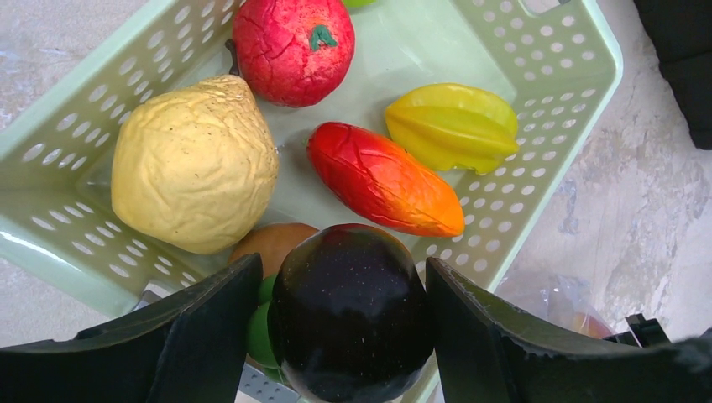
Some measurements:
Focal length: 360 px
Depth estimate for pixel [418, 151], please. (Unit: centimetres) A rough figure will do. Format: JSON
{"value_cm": 24}
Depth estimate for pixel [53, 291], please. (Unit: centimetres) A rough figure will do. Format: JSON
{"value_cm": 19}
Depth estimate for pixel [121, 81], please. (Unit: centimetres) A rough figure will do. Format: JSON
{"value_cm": 14}
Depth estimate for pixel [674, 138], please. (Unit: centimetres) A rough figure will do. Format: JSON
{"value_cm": 44}
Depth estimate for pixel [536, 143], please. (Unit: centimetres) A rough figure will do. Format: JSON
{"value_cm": 26}
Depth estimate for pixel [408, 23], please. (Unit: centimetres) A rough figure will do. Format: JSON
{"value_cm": 26}
